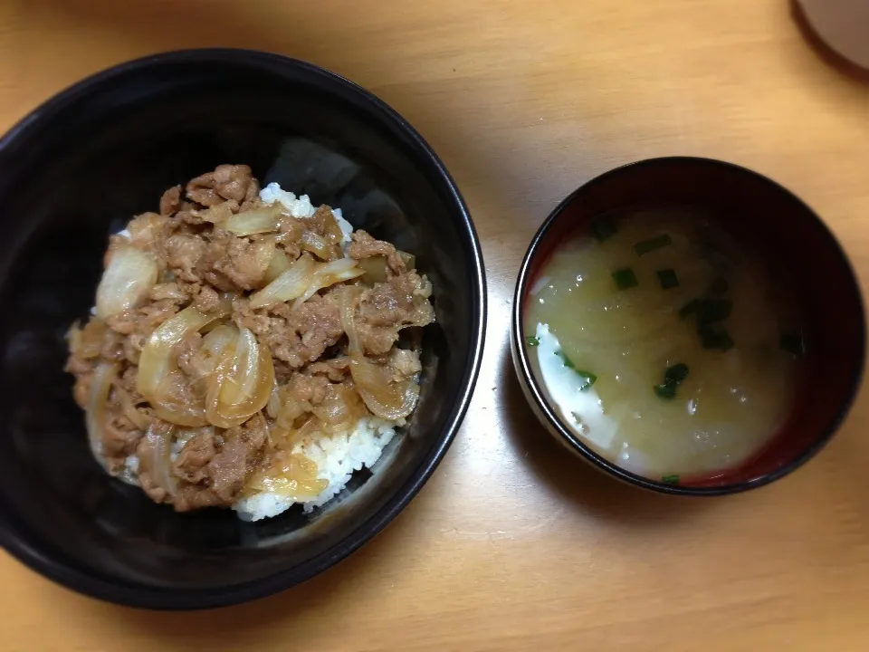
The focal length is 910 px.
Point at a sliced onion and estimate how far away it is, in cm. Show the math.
Location: (99, 407)
Edge pixels: (97, 460), (103, 362)
Apparent size = √((103 − 97)² + (460 − 362)²) = 98 px
True size ≈ 3.4 cm
Distance from the camera = focal length × true size / apparent size = 910 × 3.4 / 98 = 31.6 cm
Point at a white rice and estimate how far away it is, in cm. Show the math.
Location: (320, 449)
Edge pixels: (304, 509), (307, 196)
Apparent size = √((307 − 304)² + (509 − 196)²) = 313 px
True size ≈ 10.6 cm
Distance from the camera = focal length × true size / apparent size = 910 × 10.6 / 313 = 30.8 cm
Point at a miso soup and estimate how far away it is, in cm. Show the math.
Location: (663, 343)
Edge pixels: (551, 256), (774, 433)
Apparent size = √((774 − 551)² + (433 − 256)²) = 285 px
True size ≈ 9.4 cm
Distance from the camera = focal length × true size / apparent size = 910 × 9.4 / 285 = 30.0 cm
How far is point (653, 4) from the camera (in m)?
0.348
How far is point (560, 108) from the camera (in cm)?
34.3
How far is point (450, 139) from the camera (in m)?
0.340
